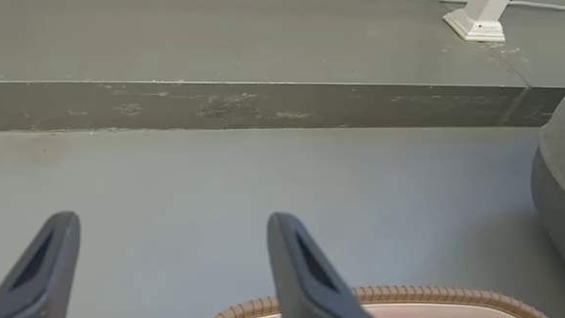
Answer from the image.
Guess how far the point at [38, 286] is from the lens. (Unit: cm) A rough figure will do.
7 centimetres

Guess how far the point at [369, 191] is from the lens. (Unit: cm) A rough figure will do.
63 centimetres

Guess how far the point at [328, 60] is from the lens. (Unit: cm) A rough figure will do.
70 centimetres

